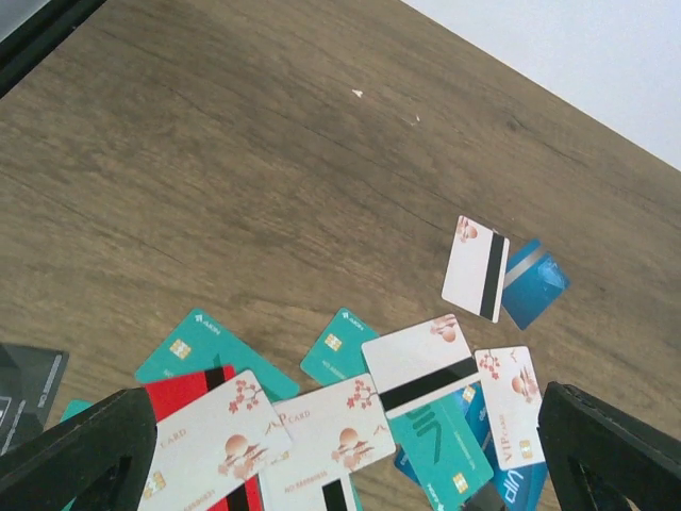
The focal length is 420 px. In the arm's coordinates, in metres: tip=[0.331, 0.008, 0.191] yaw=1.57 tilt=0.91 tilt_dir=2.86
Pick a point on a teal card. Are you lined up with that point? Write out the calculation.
Teal card: pixel (334, 361)
Going straight down, the gripper lands at: (246, 434)
Offset right in the picture ≈ 0.055 m
Offset up in the picture ≈ 0.047 m
Picture right, in the arm's axes = (cos(yaw), sin(yaw)) = (cos(1.57), sin(1.57)) = (0.001, 1.000)
Picture up, in the arm's axes = (-sin(yaw), cos(yaw)) = (-1.000, 0.001)
Move = offset right · picture right + offset up · picture up = 0.055 · (0.001, 1.000) + 0.047 · (-1.000, 0.001) = (-0.047, 0.055) m
Target = tip + move = (0.331, 0.008) + (-0.047, 0.055) = (0.284, 0.063) m
Distance to move = √((-0.047)² + 0.055²) = 0.072 m
Lined up (within 0.02 m)? 0.072 ≥ 0.02, so no
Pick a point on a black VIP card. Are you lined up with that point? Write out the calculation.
Black VIP card: pixel (32, 372)
Going straight down, the gripper lands at: (246, 434)
Offset right in the picture ≈ -0.118 m
Offset up in the picture ≈ 0.031 m
Picture right, in the arm's axes = (cos(yaw), sin(yaw)) = (cos(1.57), sin(1.57)) = (0.001, 1.000)
Picture up, in the arm's axes = (-sin(yaw), cos(yaw)) = (-1.000, 0.001)
Move = offset right · picture right + offset up · picture up = -0.118 · (0.001, 1.000) + 0.031 · (-1.000, 0.001) = (-0.031, -0.118) m
Target = tip + move = (0.331, 0.008) + (-0.031, -0.118) = (0.300, -0.110) m
Distance to move = √((-0.031)² + (-0.118)²) = 0.122 m
Lined up (within 0.02 m)? 0.122 ≥ 0.02, so no
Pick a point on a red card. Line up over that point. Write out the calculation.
Red card: pixel (171, 394)
Going straight down, the gripper lands at: (246, 434)
Offset right in the picture ≈ -0.045 m
Offset up in the picture ≈ 0.022 m
Picture right, in the arm's axes = (cos(yaw), sin(yaw)) = (cos(1.57), sin(1.57)) = (0.001, 1.000)
Picture up, in the arm's axes = (-sin(yaw), cos(yaw)) = (-1.000, 0.001)
Move = offset right · picture right + offset up · picture up = -0.045 · (0.001, 1.000) + 0.022 · (-1.000, 0.001) = (-0.022, -0.045) m
Target = tip + move = (0.331, 0.008) + (-0.022, -0.045) = (0.309, -0.037) m
Distance to move = √((-0.022)² + (-0.045)²) = 0.050 m
Lined up to begin with (within 0.02 m)? 0.050 ≥ 0.02, so no
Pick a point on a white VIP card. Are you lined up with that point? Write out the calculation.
White VIP card: pixel (476, 268)
Going straight down, the gripper lands at: (246, 434)
Offset right in the picture ≈ 0.182 m
Offset up in the picture ≈ 0.133 m
Picture right, in the arm's axes = (cos(yaw), sin(yaw)) = (cos(1.57), sin(1.57)) = (0.001, 1.000)
Picture up, in the arm's axes = (-sin(yaw), cos(yaw)) = (-1.000, 0.001)
Move = offset right · picture right + offset up · picture up = 0.182 · (0.001, 1.000) + 0.133 · (-1.000, 0.001) = (-0.133, 0.182) m
Target = tip + move = (0.331, 0.008) + (-0.133, 0.182) = (0.198, 0.190) m
Distance to move = √((-0.133)² + 0.182²) = 0.225 m
Lined up (within 0.02 m)? 0.225 ≥ 0.02, so no
